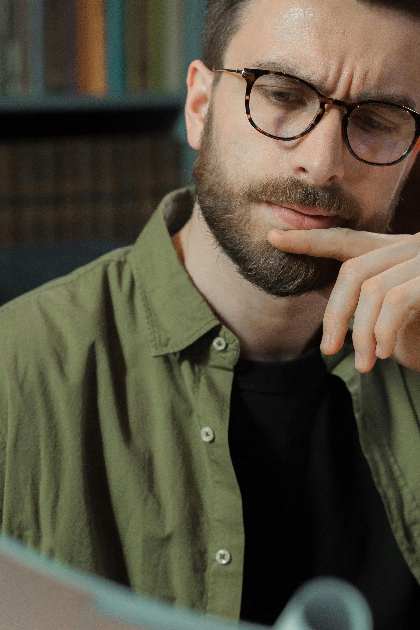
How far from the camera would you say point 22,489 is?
3.46 feet

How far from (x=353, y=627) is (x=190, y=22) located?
211 cm

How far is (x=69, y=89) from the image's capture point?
2.39 m

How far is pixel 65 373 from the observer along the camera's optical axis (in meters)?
1.11

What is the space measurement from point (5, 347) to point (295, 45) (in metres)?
0.40

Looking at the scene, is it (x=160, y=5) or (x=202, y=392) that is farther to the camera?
(x=160, y=5)

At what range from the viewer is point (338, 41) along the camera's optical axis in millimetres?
1125

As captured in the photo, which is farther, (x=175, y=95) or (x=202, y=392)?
(x=175, y=95)

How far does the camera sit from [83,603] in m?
0.50

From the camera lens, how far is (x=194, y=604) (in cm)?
112

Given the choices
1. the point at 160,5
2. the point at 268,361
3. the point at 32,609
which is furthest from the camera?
the point at 160,5

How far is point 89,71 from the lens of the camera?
241 cm

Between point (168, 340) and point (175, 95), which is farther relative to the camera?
point (175, 95)

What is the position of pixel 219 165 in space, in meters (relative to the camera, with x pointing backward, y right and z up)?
(-1.18, 0.01, 0.15)

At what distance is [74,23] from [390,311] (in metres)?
1.53

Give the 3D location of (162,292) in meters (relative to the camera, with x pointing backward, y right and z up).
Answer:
(-1.20, -0.05, 0.02)

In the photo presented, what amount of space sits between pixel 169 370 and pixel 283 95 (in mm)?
292

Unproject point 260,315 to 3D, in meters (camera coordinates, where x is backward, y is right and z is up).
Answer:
(-1.23, 0.05, 0.00)

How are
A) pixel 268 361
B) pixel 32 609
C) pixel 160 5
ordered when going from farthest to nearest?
pixel 160 5, pixel 268 361, pixel 32 609

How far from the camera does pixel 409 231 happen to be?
3.07 m

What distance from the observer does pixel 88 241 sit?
67.3 inches

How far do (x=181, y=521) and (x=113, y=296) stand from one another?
0.79 ft

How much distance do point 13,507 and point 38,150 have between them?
1.42 meters
